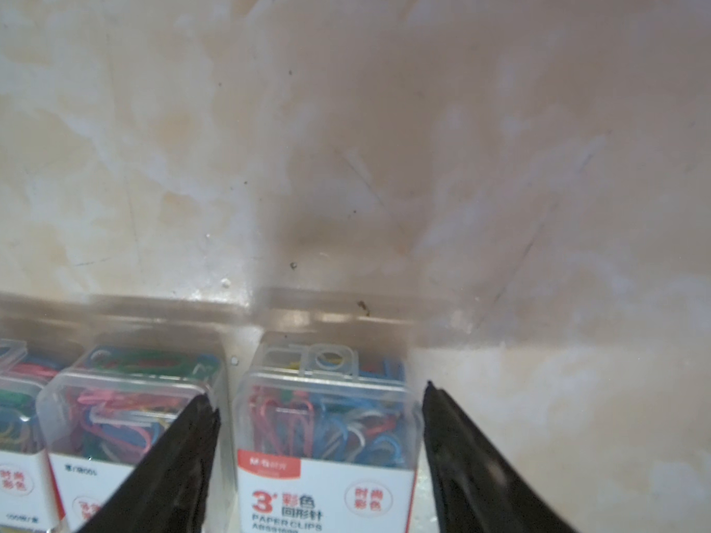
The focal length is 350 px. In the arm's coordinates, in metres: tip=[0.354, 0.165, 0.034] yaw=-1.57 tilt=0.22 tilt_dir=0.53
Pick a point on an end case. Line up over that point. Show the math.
End case: pixel (328, 431)
Where the gripper would land: (321, 407)
Error right in the picture ≈ 0.002 m
Error up in the picture ≈ -0.006 m
Picture right, in the arm's axes = (cos(yaw), sin(yaw)) = (cos(-1.57), sin(-1.57)) = (0.001, -1.000)
Picture up, in the arm's axes = (-sin(yaw), cos(yaw)) = (1.000, 0.001)
Move = error right · picture right + error up · picture up = 0.002 · (0.001, -1.000) + (-0.006) · (1.000, 0.001) = (-0.006, -0.002) m
Target = tip + move = (0.354, 0.165) + (-0.006, -0.002) = (0.348, 0.163) m
Length of the move = √((-0.006)² + (-0.002)²) = 0.006 m
Lined up before the move (within 0.02 m)? 0.006 < 0.02, so yes
